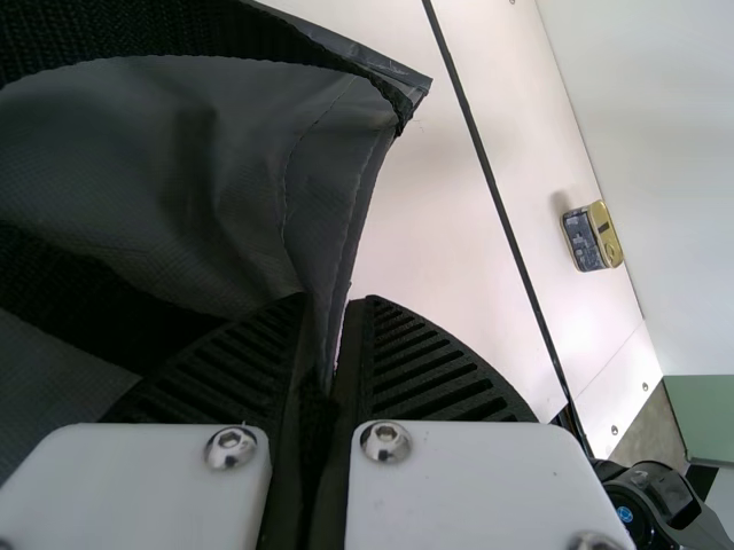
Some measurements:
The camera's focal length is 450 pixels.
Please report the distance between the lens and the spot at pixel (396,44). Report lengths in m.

0.510 m

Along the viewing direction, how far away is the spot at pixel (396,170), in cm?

47.0 cm

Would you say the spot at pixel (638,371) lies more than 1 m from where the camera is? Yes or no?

no

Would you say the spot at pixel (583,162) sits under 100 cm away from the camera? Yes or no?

yes

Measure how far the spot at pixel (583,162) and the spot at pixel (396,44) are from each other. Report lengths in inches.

16.1 in

